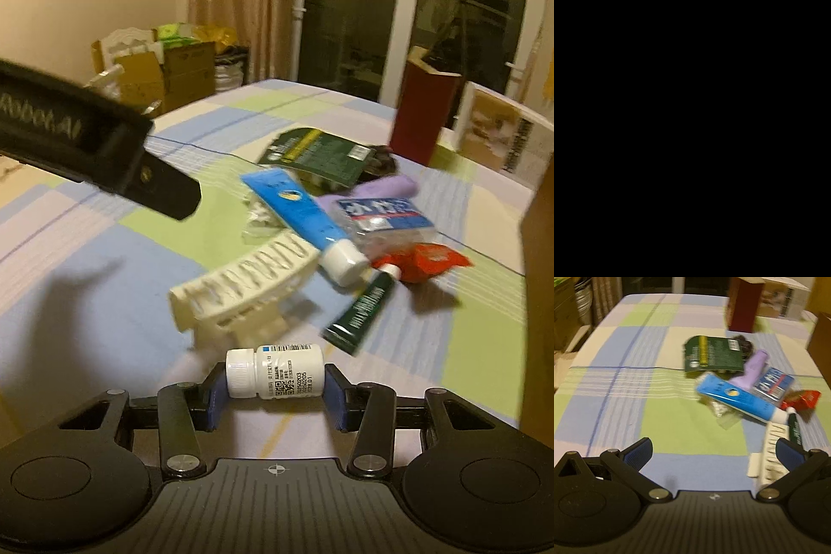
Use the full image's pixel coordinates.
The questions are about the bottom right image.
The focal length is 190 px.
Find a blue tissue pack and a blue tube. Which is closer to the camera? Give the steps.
Blue tissue pack: at (773, 383), depth ≈ 31.1 cm
Blue tube: at (739, 401), depth ≈ 27.7 cm
Depths: 27.7 < 31.1
Closer: blue tube
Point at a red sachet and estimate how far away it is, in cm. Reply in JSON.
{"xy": [805, 398], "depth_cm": 27.9}
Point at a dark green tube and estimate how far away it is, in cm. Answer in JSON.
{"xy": [794, 430], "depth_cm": 26.8}
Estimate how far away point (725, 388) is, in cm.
29.5
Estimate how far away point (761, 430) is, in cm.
27.8
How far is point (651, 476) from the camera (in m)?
0.209
